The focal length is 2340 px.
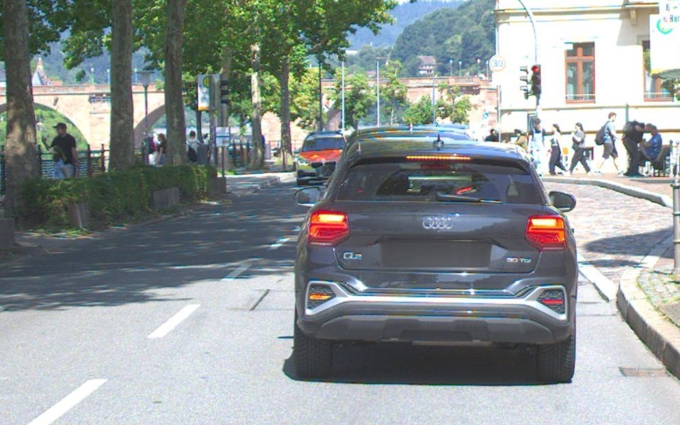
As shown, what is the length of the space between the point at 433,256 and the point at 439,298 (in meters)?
0.33

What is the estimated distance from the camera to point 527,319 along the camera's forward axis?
1397 centimetres

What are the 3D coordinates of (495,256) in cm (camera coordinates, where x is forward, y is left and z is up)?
(1394, -93, -26)

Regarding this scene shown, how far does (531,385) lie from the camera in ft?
48.1

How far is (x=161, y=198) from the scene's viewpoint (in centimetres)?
4727

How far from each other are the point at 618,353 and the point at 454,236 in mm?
3520

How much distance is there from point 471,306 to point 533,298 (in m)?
0.38

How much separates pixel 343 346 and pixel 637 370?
7.94ft

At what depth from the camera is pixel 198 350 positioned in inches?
661

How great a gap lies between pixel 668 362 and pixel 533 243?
8.36 feet

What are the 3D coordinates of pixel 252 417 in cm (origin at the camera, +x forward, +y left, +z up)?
(1295, 48, -112)

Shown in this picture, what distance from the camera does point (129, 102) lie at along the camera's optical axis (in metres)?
52.0

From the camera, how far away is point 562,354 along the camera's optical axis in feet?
47.5

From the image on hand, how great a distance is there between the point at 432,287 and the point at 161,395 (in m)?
1.72

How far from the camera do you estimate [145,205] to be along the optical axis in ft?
146

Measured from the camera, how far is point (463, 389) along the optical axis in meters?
14.5

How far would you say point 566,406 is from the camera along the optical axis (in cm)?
1348

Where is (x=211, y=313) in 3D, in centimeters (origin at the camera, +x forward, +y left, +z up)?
(1997, 108, -85)
